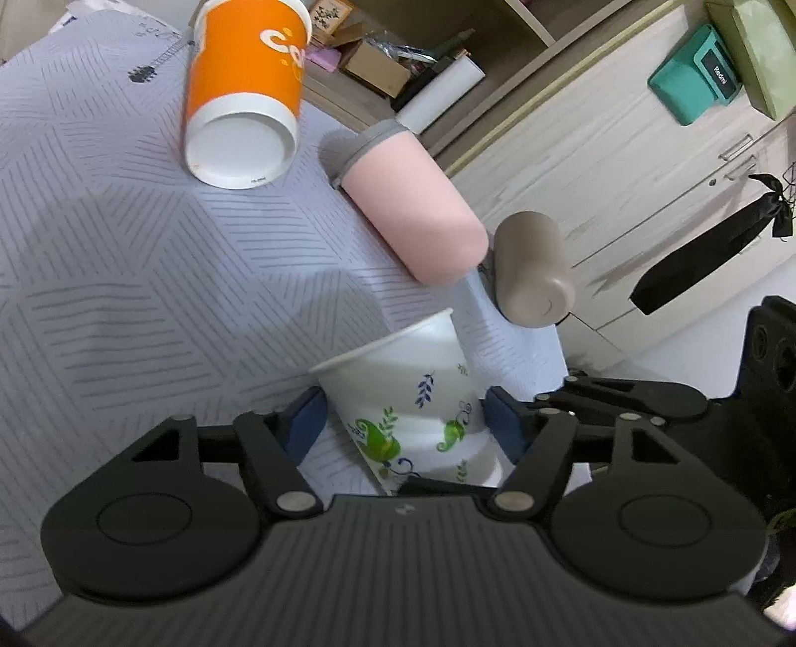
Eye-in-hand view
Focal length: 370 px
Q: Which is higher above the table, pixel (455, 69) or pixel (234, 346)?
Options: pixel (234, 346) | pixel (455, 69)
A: pixel (455, 69)
